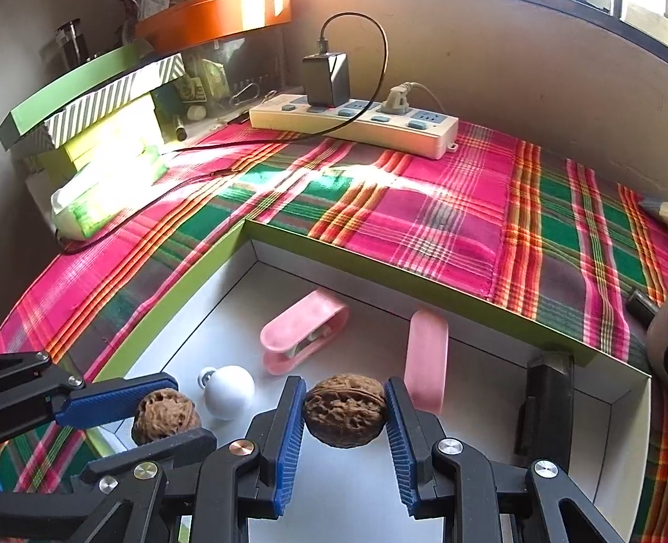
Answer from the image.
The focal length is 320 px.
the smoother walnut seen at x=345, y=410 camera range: 97 mm
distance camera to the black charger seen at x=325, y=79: 322 mm
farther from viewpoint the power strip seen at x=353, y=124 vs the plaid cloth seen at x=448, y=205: the power strip
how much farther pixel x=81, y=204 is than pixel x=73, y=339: 62 mm
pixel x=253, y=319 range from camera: 178 mm
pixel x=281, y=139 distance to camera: 358 mm
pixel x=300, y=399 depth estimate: 104 mm
